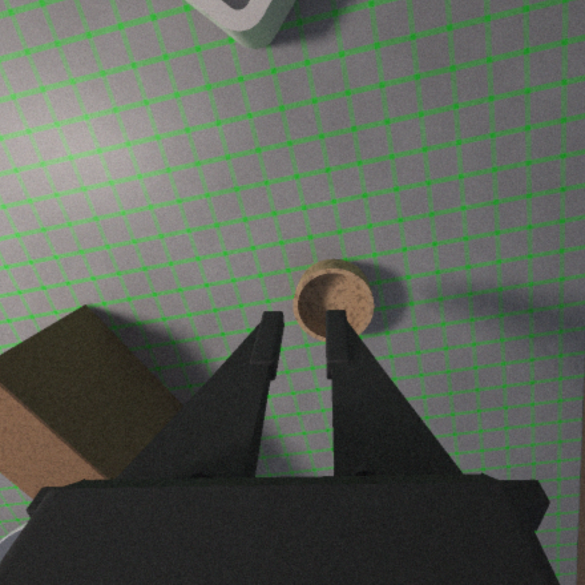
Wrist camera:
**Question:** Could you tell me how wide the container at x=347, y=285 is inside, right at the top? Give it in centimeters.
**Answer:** 4.2 centimeters.

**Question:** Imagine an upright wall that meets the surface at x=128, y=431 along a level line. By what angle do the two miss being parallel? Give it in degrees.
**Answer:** 0°.

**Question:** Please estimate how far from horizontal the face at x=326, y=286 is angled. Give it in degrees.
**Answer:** 0°.

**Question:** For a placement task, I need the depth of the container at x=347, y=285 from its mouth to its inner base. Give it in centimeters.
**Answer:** 1.5 centimeters.

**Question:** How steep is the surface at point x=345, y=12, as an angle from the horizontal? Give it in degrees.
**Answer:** 0°.

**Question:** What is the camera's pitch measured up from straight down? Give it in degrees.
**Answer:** 23°.

